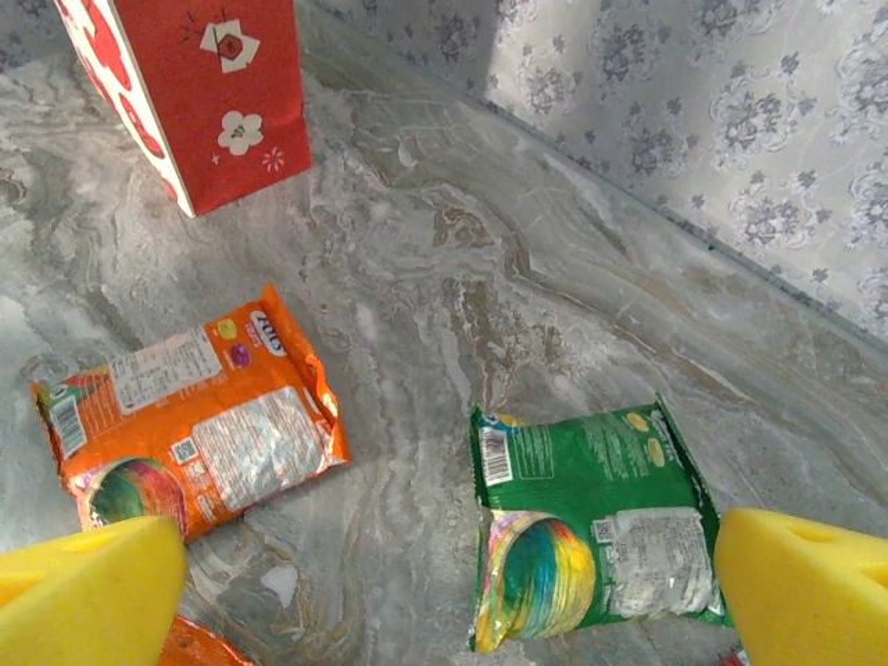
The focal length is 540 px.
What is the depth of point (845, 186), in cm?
39.4
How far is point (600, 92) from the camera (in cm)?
47.6
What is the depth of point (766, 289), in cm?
45.2
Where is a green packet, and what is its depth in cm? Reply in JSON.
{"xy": [590, 521], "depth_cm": 29.1}
